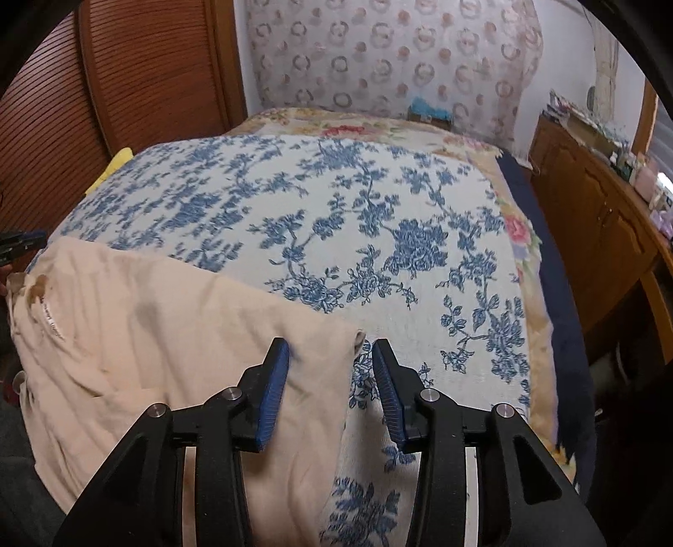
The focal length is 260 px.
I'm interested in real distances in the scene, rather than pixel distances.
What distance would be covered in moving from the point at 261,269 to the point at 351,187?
133 mm

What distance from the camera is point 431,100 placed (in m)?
1.518

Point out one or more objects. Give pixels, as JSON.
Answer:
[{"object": "wooden cabinet", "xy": [589, 219]}]

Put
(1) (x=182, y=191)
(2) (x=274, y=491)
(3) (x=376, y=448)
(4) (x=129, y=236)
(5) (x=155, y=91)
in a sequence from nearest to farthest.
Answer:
1. (2) (x=274, y=491)
2. (3) (x=376, y=448)
3. (4) (x=129, y=236)
4. (1) (x=182, y=191)
5. (5) (x=155, y=91)

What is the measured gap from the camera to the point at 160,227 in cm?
23.0

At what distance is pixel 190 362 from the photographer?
0.423 feet

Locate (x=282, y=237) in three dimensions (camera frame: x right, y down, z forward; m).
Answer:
(-0.038, -0.034, 0.209)

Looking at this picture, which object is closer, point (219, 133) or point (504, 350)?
point (504, 350)

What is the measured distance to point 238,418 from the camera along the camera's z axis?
0.223 ft

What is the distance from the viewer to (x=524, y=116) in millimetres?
1264

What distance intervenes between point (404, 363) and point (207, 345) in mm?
115

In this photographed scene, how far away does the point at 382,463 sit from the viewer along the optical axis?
4.17 inches

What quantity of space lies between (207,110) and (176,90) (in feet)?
0.811

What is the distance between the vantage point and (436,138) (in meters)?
1.068

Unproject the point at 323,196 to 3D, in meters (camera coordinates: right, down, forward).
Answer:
(-0.006, -0.081, 0.245)

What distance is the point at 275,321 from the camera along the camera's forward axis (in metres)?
0.145

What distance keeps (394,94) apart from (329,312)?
209.0 cm

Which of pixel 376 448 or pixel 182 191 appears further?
pixel 182 191
